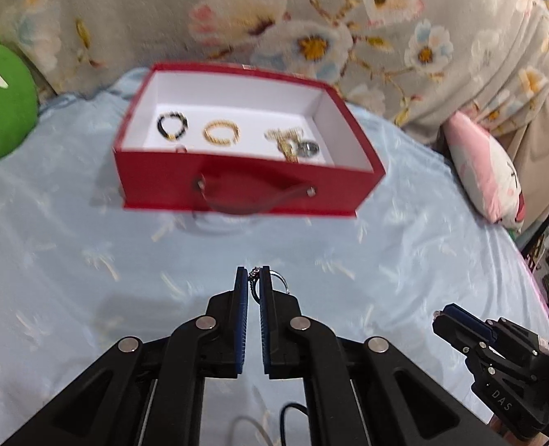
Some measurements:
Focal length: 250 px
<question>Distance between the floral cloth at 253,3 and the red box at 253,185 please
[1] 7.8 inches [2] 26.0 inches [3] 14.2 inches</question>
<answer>3</answer>
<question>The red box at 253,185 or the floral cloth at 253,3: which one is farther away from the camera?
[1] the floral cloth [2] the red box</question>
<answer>1</answer>
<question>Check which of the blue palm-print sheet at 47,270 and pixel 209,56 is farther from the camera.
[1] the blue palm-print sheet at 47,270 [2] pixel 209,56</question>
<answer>2</answer>
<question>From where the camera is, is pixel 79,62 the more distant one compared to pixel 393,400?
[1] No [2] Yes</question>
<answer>2</answer>
